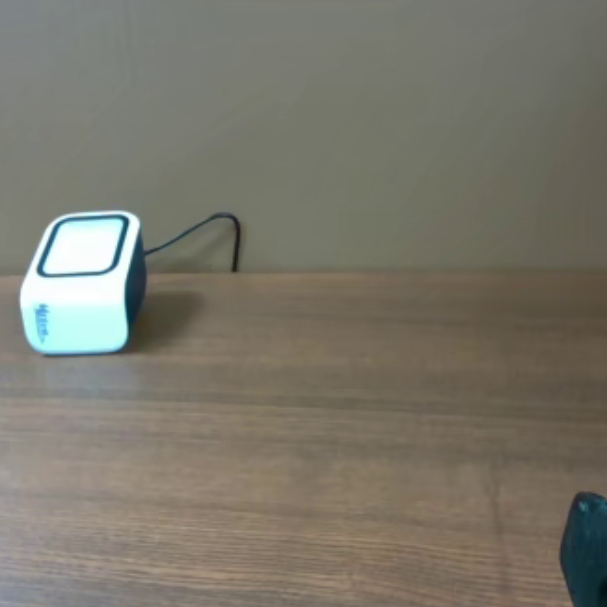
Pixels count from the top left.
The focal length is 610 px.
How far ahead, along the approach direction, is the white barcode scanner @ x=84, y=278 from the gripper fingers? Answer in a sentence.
Along where the gripper points, the separation between its tips and the white barcode scanner @ x=84, y=278 is 38.2 cm.
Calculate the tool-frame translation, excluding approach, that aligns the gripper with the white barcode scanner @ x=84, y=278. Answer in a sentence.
The sideways and vertical offset from the gripper's axis to the white barcode scanner @ x=84, y=278 is 15.5 cm left and 11.9 cm down.
